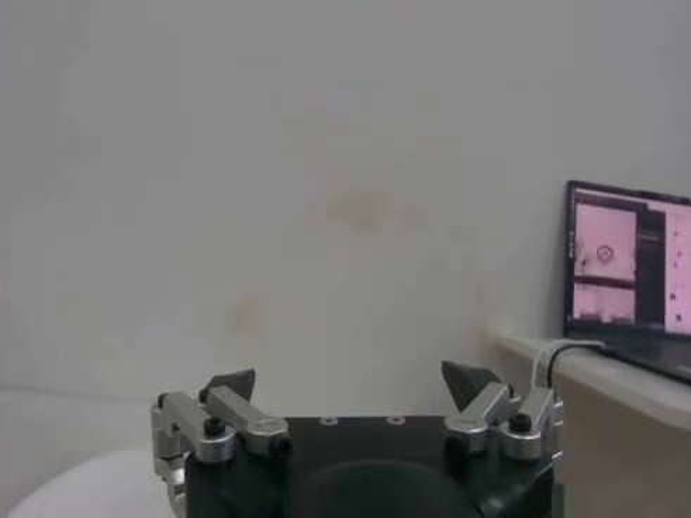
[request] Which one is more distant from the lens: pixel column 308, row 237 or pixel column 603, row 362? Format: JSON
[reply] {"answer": "pixel column 308, row 237"}
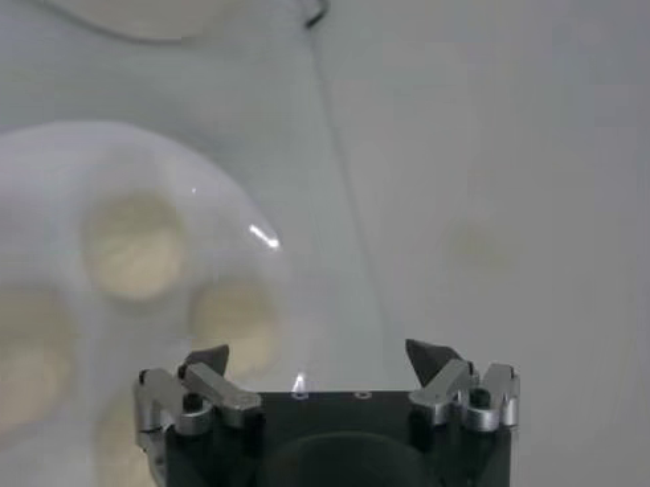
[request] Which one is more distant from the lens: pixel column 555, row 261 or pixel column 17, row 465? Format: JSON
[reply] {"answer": "pixel column 555, row 261"}
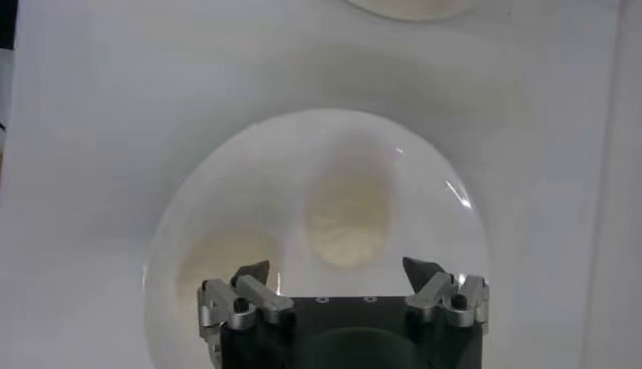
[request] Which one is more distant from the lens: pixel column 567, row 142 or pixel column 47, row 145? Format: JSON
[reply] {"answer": "pixel column 567, row 142"}
